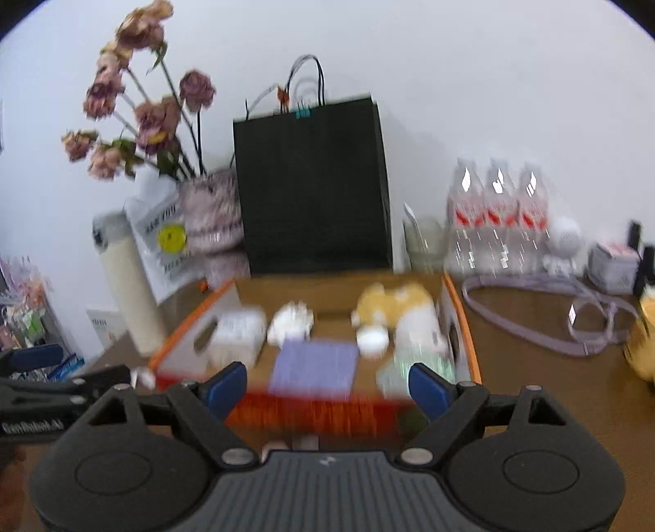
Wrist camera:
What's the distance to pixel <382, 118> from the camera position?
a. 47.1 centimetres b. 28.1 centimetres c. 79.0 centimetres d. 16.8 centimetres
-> a. 47.1 centimetres
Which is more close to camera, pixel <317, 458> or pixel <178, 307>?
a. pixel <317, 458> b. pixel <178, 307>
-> a. pixel <317, 458>
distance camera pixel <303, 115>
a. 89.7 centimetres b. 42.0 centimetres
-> b. 42.0 centimetres
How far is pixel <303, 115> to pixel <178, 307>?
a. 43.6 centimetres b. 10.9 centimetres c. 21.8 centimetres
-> a. 43.6 centimetres
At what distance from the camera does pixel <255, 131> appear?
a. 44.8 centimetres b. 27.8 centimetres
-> a. 44.8 centimetres
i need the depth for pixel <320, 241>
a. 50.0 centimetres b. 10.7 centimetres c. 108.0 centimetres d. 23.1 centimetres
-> a. 50.0 centimetres
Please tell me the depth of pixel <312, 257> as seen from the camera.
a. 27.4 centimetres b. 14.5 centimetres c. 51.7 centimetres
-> c. 51.7 centimetres
